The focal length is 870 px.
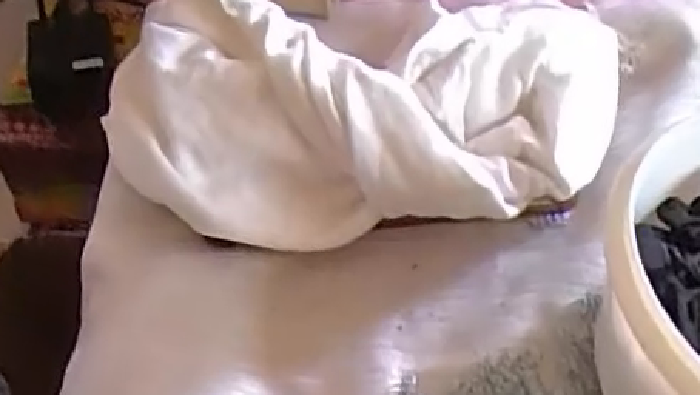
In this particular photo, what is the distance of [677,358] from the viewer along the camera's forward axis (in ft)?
0.805

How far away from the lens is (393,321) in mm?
352

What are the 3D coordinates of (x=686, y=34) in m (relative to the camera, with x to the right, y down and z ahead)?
(0.166, -0.080, 0.428)

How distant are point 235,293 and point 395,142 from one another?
0.300ft

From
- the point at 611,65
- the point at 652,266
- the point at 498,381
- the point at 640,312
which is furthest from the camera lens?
the point at 611,65

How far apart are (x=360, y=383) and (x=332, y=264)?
59 millimetres

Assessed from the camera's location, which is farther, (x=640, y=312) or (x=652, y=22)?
(x=652, y=22)

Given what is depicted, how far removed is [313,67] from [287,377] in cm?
12.7

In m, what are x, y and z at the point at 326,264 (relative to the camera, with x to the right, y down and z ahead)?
(-0.010, 0.029, 0.372)

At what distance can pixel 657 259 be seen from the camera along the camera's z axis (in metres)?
0.297

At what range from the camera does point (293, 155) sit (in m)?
0.357

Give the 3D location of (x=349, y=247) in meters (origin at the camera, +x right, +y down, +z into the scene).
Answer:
(0.000, 0.022, 0.377)

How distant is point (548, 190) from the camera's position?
14.33 inches

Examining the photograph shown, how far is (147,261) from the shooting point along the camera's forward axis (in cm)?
36.0

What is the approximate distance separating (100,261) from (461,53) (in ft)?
0.570

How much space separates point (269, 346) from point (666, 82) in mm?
232

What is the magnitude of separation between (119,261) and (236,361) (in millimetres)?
69

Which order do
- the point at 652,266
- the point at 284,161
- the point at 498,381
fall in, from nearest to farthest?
the point at 652,266, the point at 498,381, the point at 284,161

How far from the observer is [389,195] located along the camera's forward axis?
1.145ft

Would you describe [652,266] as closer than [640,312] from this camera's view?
No

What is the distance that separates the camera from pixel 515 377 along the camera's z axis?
325 millimetres

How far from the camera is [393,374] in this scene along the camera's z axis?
13.09 inches

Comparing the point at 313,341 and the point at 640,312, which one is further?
the point at 313,341
